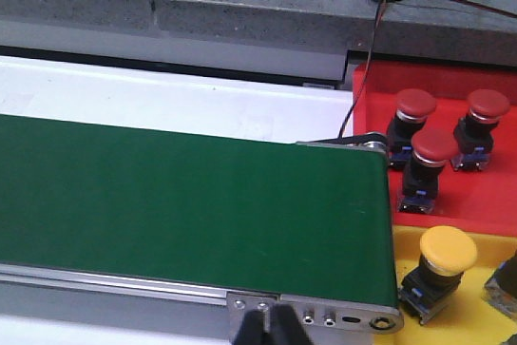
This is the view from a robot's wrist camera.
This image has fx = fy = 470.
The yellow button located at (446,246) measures 3.6 cm across.
